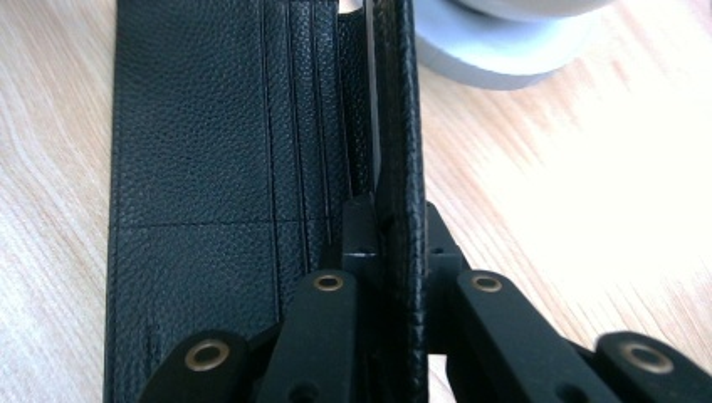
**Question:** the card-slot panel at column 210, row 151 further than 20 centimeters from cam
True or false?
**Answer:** false

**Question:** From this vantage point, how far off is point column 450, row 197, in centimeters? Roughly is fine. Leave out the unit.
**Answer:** 18

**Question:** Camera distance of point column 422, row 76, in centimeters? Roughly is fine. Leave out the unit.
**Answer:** 19

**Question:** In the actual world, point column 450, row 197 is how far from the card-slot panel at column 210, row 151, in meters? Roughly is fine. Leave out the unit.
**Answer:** 0.11

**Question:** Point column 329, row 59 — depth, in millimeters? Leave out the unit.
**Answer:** 157

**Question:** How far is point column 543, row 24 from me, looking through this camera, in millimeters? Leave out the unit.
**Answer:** 203

